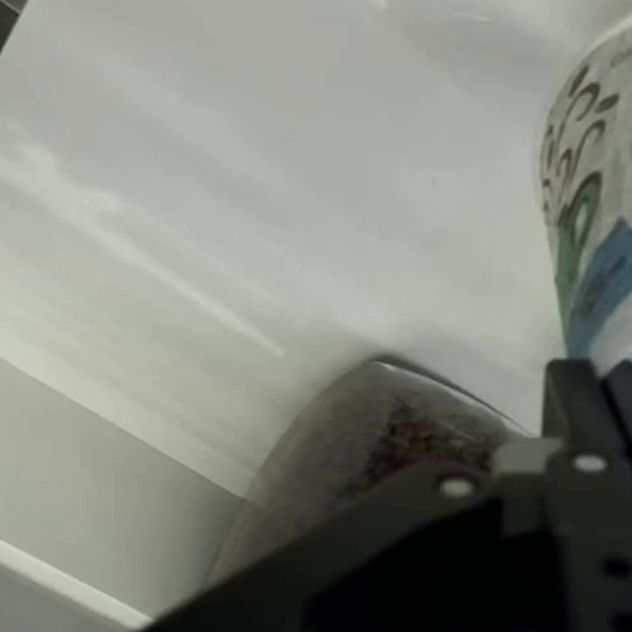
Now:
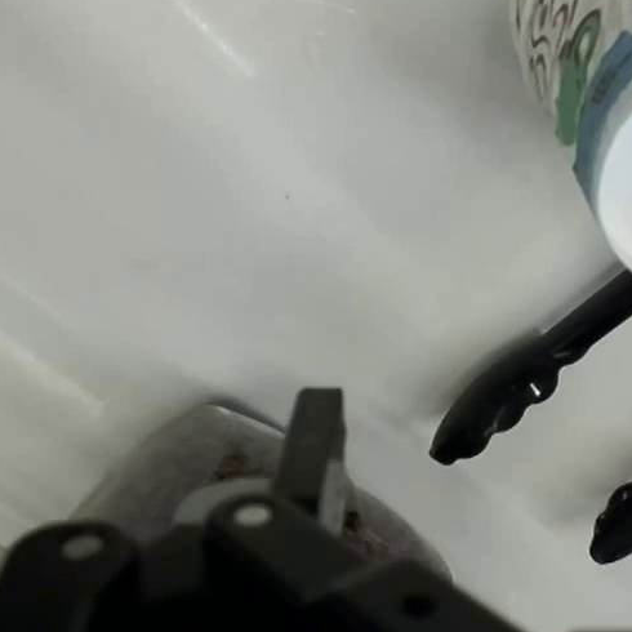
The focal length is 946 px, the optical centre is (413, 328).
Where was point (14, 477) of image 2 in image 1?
[216, 424]
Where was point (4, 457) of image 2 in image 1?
[207, 407]
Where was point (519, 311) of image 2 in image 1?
out of view
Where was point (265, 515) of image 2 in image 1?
on the gripper
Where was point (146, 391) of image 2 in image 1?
[321, 349]
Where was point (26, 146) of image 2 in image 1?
[212, 151]
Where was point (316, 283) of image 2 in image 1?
[463, 251]
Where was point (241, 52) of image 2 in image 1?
[389, 59]
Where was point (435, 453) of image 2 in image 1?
hidden
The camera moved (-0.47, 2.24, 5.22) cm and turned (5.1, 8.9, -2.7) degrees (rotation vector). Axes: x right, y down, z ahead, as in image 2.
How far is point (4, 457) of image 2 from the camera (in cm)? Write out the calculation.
Same point in image 1: (207, 407)
Lens distortion: small
Without the rotation = (207, 407) rotated by (-5.1, -8.9, 2.7) degrees = (37, 485)
Parallax in x = 37 - 4 = 33 px
Pixels from centre = 37 - 413 = -376 px
Depth = (focal length × move right - pixels from centre × move ahead) / parallax = (946 × (-0.47) - (-376) × 5.22) / 33 = (-444.62 - (-1962.72)) / 33 = 1518.1 / 33 = 46.0 cm
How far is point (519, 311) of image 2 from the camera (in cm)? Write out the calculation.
Same point in image 1: out of view, so can't triangulate
Depth ≈ 41.1 cm
